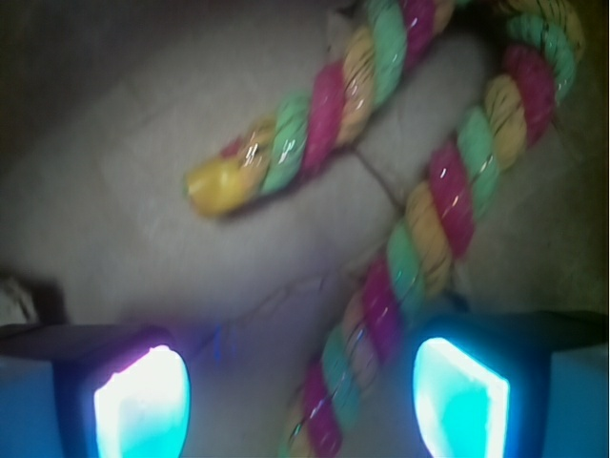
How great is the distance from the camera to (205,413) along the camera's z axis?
8.7 centimetres

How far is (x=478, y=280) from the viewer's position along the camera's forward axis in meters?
0.09

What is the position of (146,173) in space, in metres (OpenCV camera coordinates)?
(-0.039, -0.017, 0.085)

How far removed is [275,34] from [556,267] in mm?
108

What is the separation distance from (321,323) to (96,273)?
6.5 centimetres

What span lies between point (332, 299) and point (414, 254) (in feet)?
0.09

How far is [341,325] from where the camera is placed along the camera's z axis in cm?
8.4

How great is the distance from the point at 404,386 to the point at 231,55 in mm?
107

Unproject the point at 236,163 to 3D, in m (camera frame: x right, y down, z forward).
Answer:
(-0.013, -0.017, 0.076)

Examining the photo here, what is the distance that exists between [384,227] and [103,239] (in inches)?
3.10

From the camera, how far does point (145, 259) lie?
8.6 cm

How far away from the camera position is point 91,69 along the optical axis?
83 mm

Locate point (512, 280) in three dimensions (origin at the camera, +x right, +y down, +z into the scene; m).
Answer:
(0.066, 0.014, 0.090)

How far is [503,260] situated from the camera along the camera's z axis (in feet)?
0.29

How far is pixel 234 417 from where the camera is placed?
0.09 m

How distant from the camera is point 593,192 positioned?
0.09 m

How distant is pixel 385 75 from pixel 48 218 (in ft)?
0.32

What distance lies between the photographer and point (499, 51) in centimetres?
8.5
